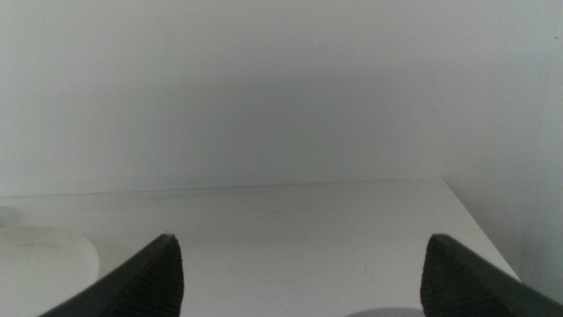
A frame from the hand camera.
Query: How far does point [60, 143] lie from the point of view of this shot?
a: 1281mm
b: 651mm
c: 2520mm
d: 4958mm
Result: b
Query: Checking: how far is point [60, 143] from point [285, 33]?
a: 404mm
b: 95mm
c: 833mm
d: 196mm
Result: a
Query: Estimate the distance from the camera to point [461, 48].
a: 939mm
b: 220mm
c: 357mm
d: 579mm
Result: d
Query: depth from camera for point [51, 135]
a: 325mm
b: 647mm
c: 163mm
Result: b
Query: Does the camera see point [285, 33] at a greater distance than point [74, 187]?
a: No
b: Yes
Result: a
Query: is point [305, 184] behind point [58, 292] depth-wise
a: No
b: Yes
Result: b
Query: what is distance between point [51, 135] and point [461, 48]
a: 647mm
b: 995mm
Result: a
